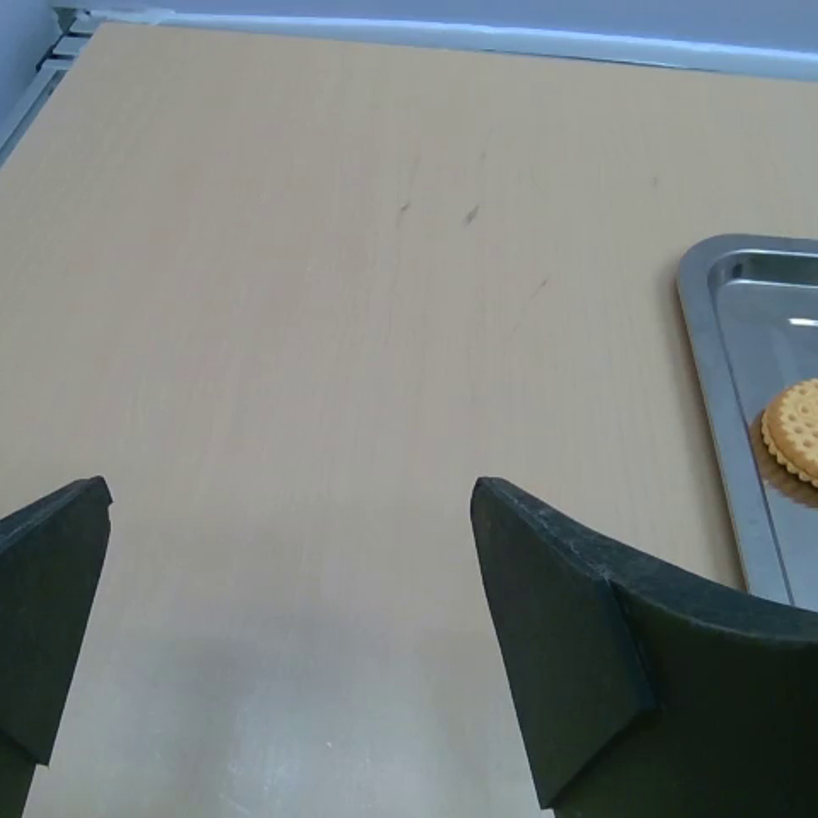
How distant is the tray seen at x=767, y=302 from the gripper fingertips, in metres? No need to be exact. Roughly 0.27 metres.
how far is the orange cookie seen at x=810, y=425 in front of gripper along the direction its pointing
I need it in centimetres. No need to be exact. Roughly 7 centimetres.
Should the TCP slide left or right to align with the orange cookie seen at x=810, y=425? Right.
